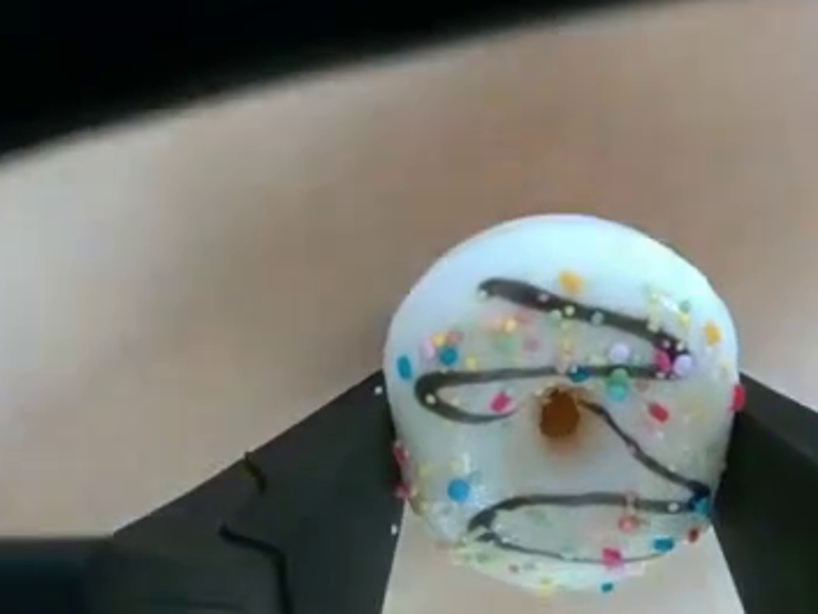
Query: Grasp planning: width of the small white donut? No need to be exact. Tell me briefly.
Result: The width of the small white donut is 4 cm.
